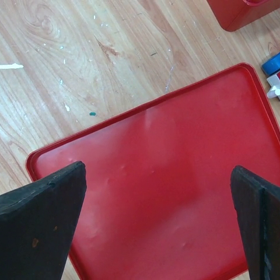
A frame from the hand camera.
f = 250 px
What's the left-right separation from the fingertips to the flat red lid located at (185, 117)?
24 mm right

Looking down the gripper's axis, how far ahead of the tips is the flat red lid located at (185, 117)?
103 mm

